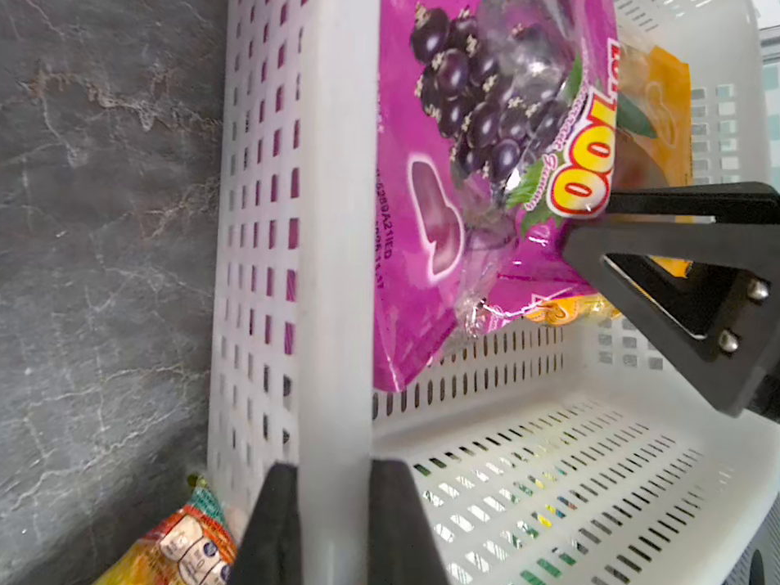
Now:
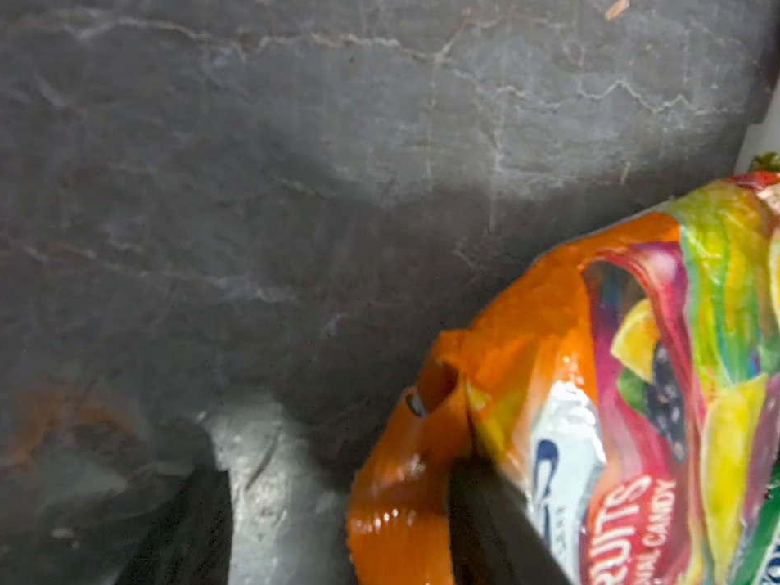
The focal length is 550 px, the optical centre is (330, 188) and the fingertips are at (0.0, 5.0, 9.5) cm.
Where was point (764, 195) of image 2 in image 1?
[165, 543]
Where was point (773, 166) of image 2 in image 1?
[192, 495]
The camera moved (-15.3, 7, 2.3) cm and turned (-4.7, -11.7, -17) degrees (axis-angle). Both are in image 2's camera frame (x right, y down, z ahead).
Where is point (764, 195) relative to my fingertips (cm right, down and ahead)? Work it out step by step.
Same point in image 1: (165, 543)
Lens distortion: small
Without the rotation = (165, 543) rotated by (4.7, 11.7, 17) degrees = (205, 425)
Parallax in x = 205 - 764 = -559 px
Pixels from centre = 205 - 330 = -125 px
Depth = (focal length * move right - pixels from centre * move ahead) / parallax = (550 * (-15.3) - (-125) * 2.3) / (-559) = (-8415 - (-287.5)) / (-559) = -8127.5 / (-559) = 14.5 cm
Right of the camera = (x - centre x) * depth / focal length = (764 - 330) * 14.5 / 550 = 11.4 cm
Down from the camera = (y - centre y) * depth / focal length = (195 - 188) * 14.5 / 550 = 0.2 cm
Offset = (right, down, depth) - fingertips = (11.4, 0.2, 14.5) - (0.0, 5.0, 9.5) = (11.4, -4.8, 5.0) cm
If I closed now, would that point be between the fingertips? no
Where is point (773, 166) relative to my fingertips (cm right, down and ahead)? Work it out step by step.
Same point in image 1: (192, 495)
Lens distortion: small
Without the rotation = (192, 495) rotated by (4.7, 11.7, 17) degrees = (238, 394)
Parallax in x = 238 - 773 = -535 px
Pixels from centre = 238 - 330 = -92 px
Depth = (focal length * move right - pixels from centre * move ahead) / parallax = (550 * (-15.3) - (-92) * 2.3) / (-535) = (-8415 - (-211.6)) / (-535) = -8203.4 / (-535) = 15.3 cm
Right of the camera = (x - centre x) * depth / focal length = (773 - 330) * 15.3 / 550 = 12.3 cm
Down from the camera = (y - centre y) * depth / focal length = (166 - 188) * 15.3 / 550 = -0.6 cm
Offset = (right, down, depth) - fingertips = (12.3, -0.6, 15.3) - (0.0, 5.0, 9.5) = (12.3, -5.6, 5.8) cm
If I closed now, would that point be between the fingertips? no
